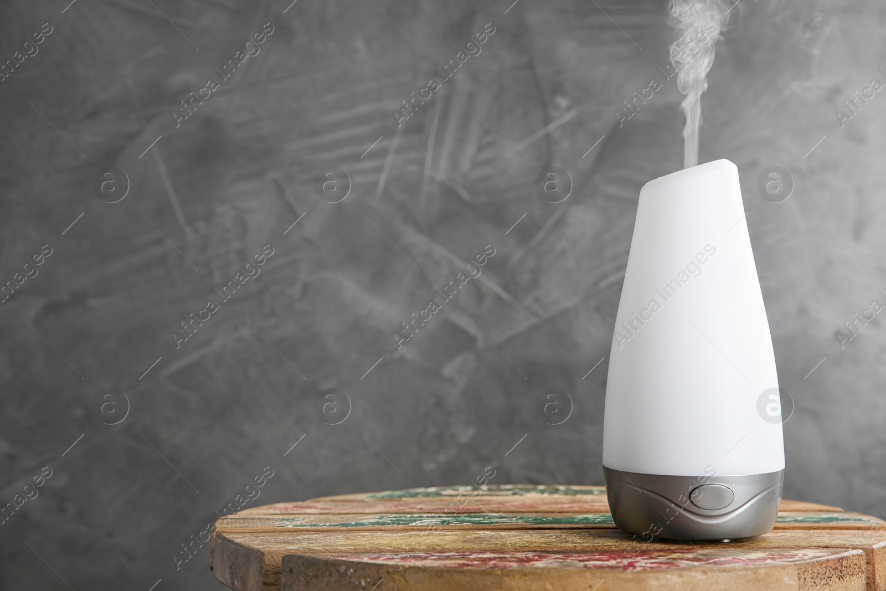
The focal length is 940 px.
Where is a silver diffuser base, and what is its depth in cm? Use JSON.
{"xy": [694, 505], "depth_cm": 51.4}
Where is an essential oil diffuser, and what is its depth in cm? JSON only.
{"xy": [693, 369], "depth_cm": 52.6}
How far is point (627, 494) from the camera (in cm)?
53.5
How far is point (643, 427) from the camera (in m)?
0.53
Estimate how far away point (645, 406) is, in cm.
53.2
